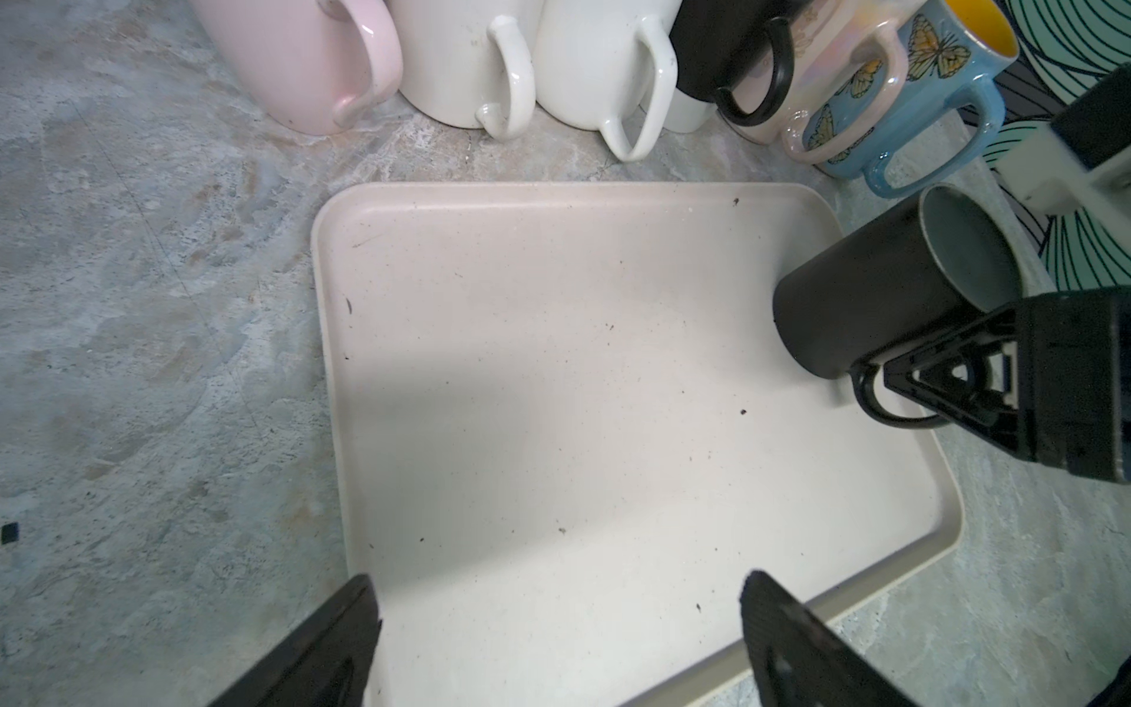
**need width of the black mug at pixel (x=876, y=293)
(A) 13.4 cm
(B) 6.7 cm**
(B) 6.7 cm

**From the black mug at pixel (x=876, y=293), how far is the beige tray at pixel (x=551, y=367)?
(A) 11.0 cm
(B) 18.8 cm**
(B) 18.8 cm

